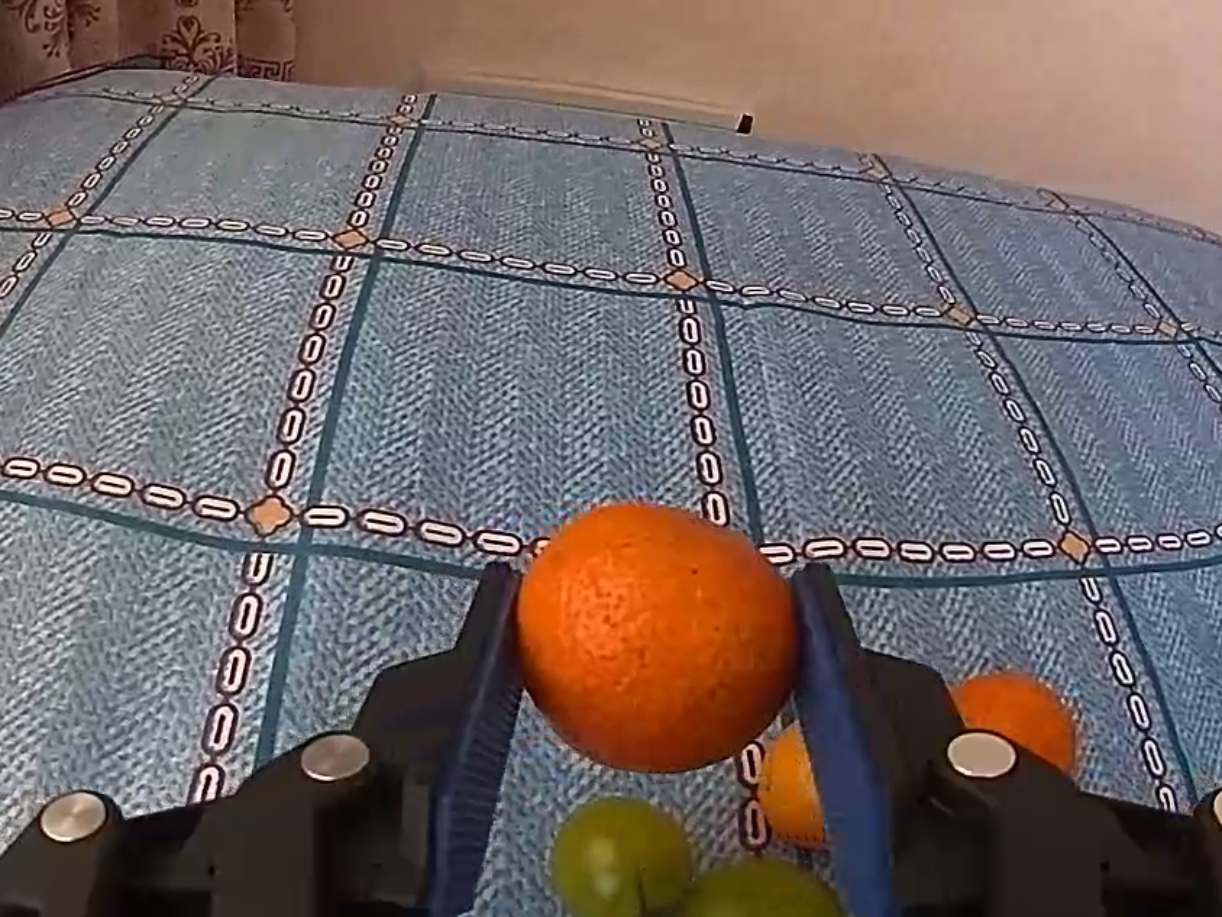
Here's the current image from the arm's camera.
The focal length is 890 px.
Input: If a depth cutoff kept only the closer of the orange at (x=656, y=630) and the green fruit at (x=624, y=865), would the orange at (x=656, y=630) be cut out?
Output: No.
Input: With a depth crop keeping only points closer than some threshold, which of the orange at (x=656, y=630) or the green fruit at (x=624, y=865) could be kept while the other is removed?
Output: The orange.
